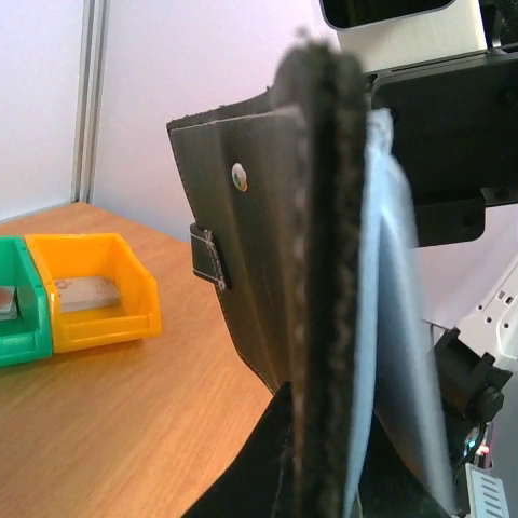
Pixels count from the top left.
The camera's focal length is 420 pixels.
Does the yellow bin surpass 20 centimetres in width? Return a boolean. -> false
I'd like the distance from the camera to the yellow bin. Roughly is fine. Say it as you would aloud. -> fifty-seven centimetres
